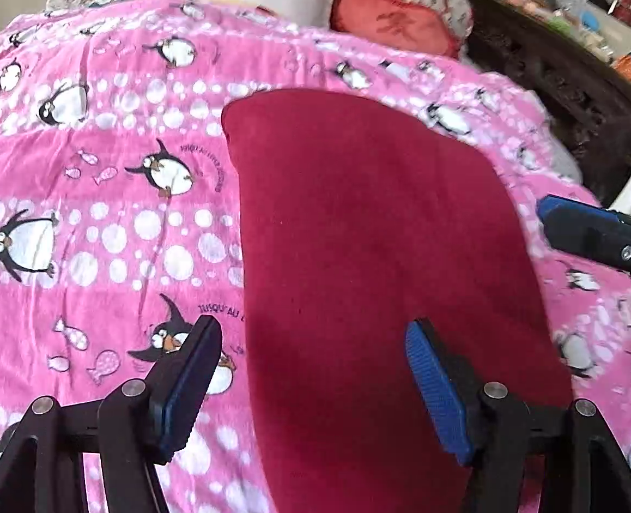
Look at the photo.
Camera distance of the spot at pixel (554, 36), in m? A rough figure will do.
0.73
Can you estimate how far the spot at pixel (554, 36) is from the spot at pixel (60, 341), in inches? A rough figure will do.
54
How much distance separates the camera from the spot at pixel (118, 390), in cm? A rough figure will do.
7
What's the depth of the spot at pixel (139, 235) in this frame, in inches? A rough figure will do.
8
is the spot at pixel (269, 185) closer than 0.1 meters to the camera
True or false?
false
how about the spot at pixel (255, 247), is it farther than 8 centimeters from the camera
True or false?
true
